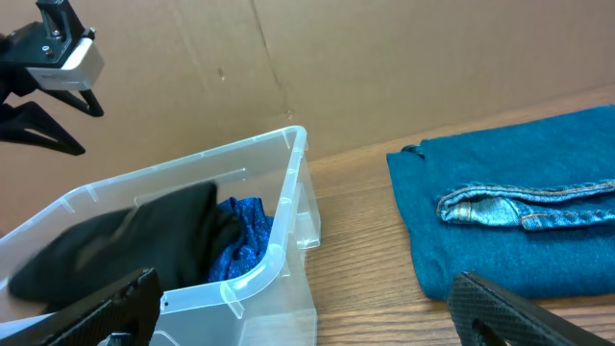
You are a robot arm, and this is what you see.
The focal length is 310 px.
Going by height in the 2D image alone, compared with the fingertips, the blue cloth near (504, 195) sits higher.
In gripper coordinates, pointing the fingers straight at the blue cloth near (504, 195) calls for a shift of 7.0 inches right and 2.5 inches down.
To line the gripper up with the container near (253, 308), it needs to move 1.3 inches left.
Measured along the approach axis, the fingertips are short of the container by 2.8 inches.
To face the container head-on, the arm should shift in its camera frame down.
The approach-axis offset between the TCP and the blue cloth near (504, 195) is 6.8 inches.
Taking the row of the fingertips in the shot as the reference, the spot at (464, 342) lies below it.
